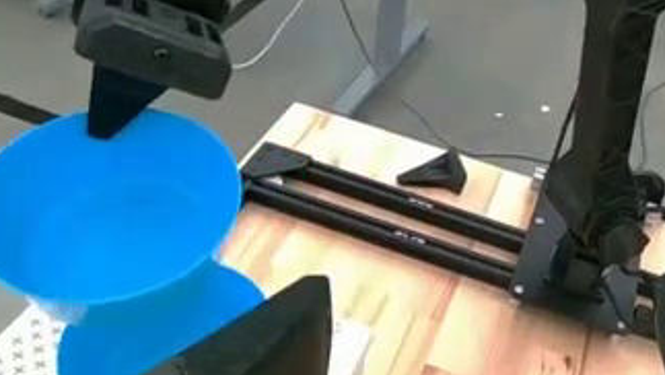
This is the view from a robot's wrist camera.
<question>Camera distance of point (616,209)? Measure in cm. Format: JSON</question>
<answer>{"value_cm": 55.4}</answer>
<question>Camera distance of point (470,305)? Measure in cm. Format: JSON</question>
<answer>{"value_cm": 66.3}</answer>
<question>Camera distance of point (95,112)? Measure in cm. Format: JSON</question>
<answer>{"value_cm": 35.9}</answer>
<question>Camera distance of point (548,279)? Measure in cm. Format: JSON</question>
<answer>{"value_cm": 65.2}</answer>
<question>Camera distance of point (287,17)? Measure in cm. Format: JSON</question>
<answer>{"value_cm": 282.3}</answer>
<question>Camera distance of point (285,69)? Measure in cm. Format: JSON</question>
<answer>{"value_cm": 256.8}</answer>
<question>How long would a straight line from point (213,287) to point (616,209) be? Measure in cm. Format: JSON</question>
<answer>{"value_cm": 34.5}</answer>
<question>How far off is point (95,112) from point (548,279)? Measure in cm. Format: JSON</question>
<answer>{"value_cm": 46.6}</answer>
